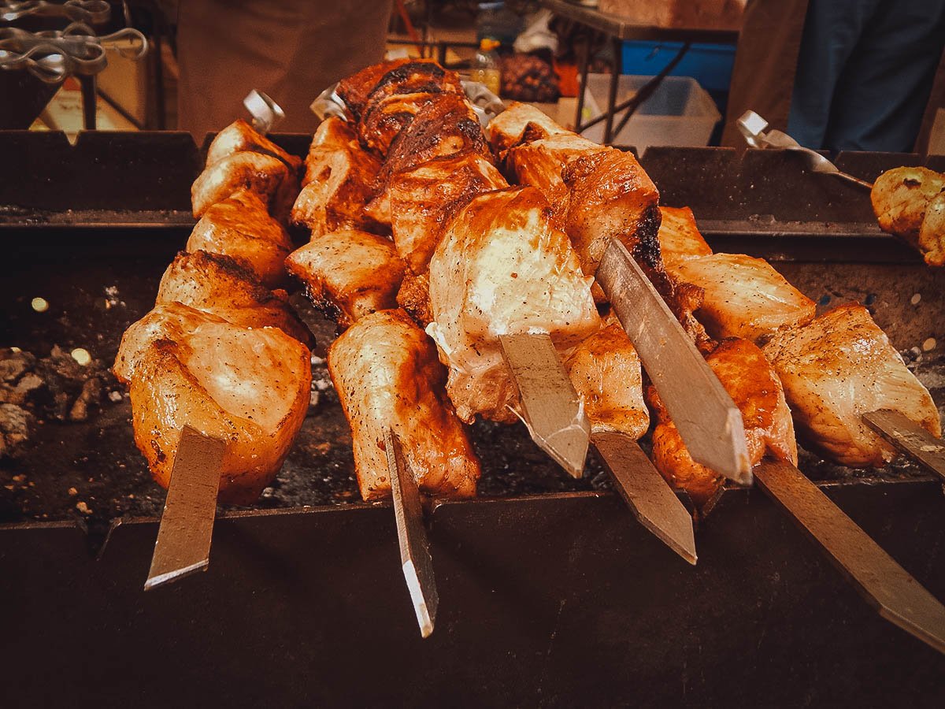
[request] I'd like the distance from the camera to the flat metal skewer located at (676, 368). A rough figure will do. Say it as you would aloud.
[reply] Thirty-four centimetres
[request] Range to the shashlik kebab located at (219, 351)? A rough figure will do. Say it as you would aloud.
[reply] Forty-six centimetres
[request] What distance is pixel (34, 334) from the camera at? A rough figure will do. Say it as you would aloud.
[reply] Sixty-five centimetres
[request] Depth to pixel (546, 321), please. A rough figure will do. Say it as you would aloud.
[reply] Forty-one centimetres
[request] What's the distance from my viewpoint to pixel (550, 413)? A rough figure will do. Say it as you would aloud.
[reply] Thirty-four centimetres
